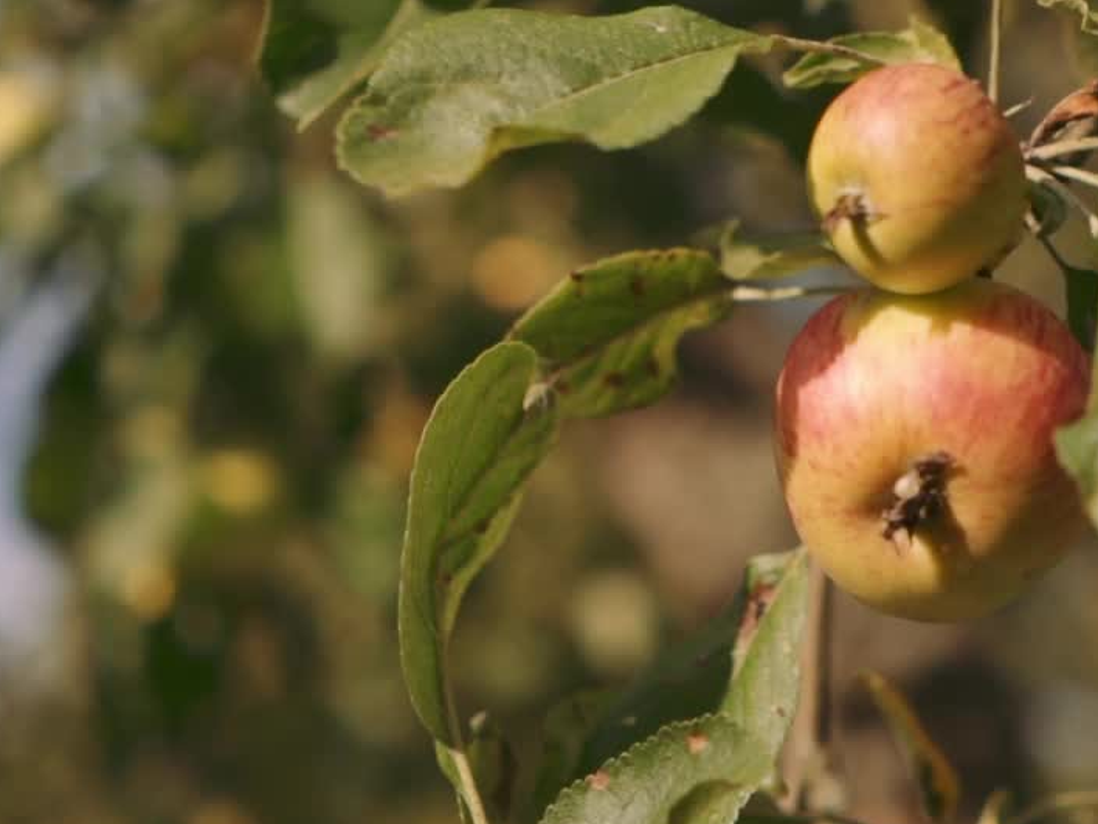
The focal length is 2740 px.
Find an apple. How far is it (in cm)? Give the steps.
Pixel: (932, 446)
Opposite edges: (932, 295), (932, 616)
Size in the image = 616 - 295 = 321 px
Actual size: about 5.7 cm
Depth = focal length * actual size / size in the image = 2740 * 5.7 / 321 = 48.7 cm
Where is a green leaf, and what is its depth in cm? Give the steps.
Pixel: (529, 86)
Opposite edges: (338, 134), (766, 39)
Size in the image = sqrt((766 - 338)^2 + (134 - 39)^2) = 438 px
Actual size: about 7.7 cm
Depth = focal length * actual size / size in the image = 2740 * 7.7 / 438 = 48.2 cm
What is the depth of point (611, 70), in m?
0.487
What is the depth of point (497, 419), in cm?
48.8
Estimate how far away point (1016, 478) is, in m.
0.482
